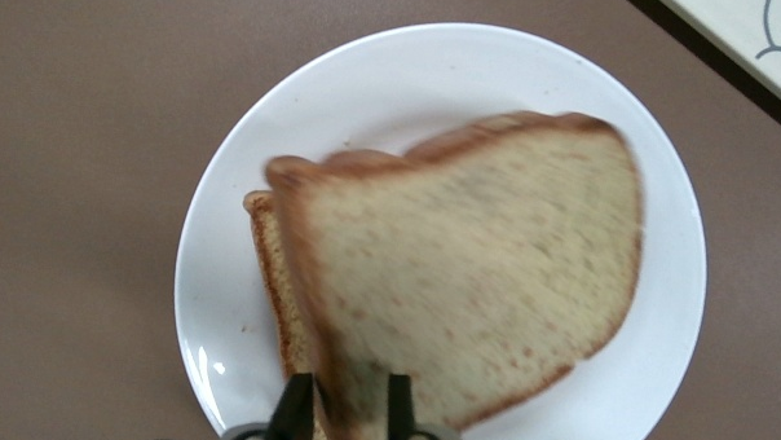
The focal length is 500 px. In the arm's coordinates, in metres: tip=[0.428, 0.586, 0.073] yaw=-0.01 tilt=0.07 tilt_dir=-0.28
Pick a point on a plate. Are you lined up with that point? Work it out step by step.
Plate: pixel (486, 66)
Going straight down, the gripper lands at: (353, 405)
Error right in the image ≈ 0.057 m
Error up in the image ≈ 0.117 m
Image right, in the arm's axes = (cos(yaw), sin(yaw)) = (cos(-0.01), sin(-0.01)) = (1.000, -0.010)
Image up, in the arm's axes = (-sin(yaw), cos(yaw)) = (0.010, 1.000)
Move = error right × image right + error up × image up = 0.057 × (1.000, -0.010) + 0.117 × (0.010, 1.000) = (0.058, 0.116) m
Target = tip + move = (0.428, 0.586) + (0.058, 0.116) = (0.486, 0.702) m
Distance to move = √(0.058² + 0.116²) = 0.130 m
Lined up (within 0.02 m)? 0.130 ≥ 0.02, so no
